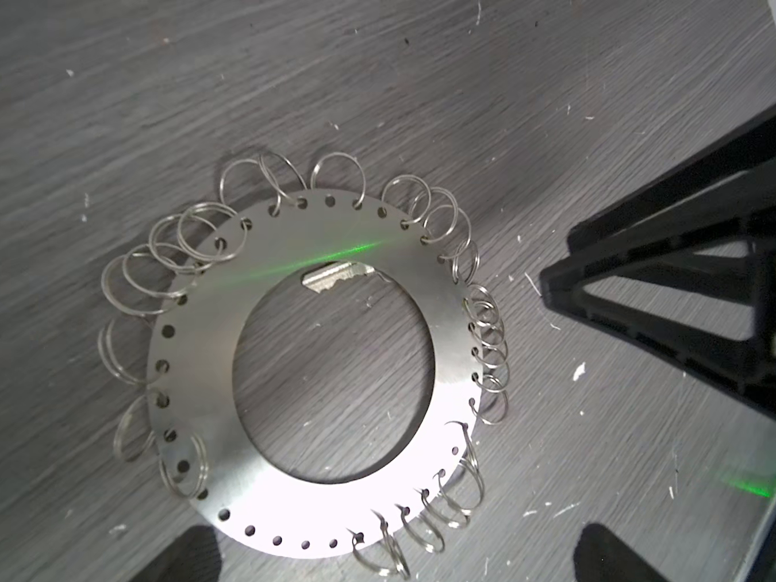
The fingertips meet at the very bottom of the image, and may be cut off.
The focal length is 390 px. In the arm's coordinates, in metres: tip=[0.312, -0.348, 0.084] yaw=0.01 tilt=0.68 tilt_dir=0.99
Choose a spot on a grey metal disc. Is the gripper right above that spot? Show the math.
Grey metal disc: at (292, 508)
Going straight down, the gripper lands at: (317, 477)
Error right in the image: about -0.010 m
Error up in the image: about -0.011 m
Image right, in the arm's axes = (cos(yaw), sin(yaw)) = (cos(0.01), sin(0.01)) = (1.000, 0.010)
Image up, in the arm's axes = (-sin(yaw), cos(yaw)) = (-0.010, 1.000)
Move = error right * image right + error up * image up = -0.010 * (1.000, 0.010) + (-0.011) * (-0.010, 1.000) = (-0.010, -0.011) m
New position = tip + move = (0.312, -0.348) + (-0.010, -0.011) = (0.302, -0.359) m
Length of the move = sqrt((-0.010)^2 + (-0.011)^2) = 0.015 m
Lined up (within 0.02 m)? 0.015 < 0.02, so yes
